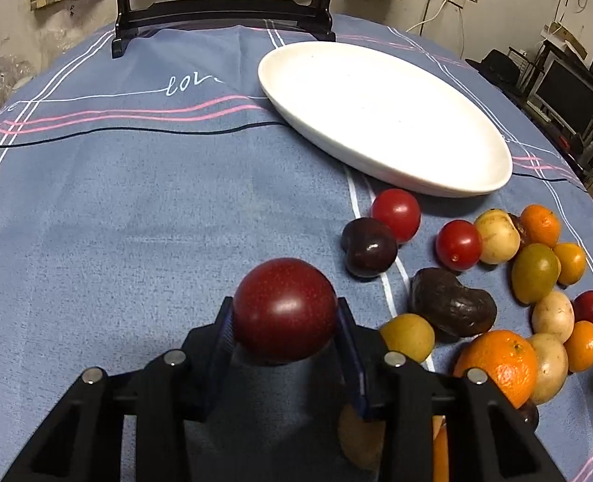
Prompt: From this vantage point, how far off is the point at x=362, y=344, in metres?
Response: 0.087

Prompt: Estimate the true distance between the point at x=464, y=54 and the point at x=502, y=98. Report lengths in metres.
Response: 0.983

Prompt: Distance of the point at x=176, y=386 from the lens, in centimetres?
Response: 6.5

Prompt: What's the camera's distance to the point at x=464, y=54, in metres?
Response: 1.025

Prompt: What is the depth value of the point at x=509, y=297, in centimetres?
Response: 15.7

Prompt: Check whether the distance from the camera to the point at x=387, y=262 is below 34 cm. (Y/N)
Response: Y

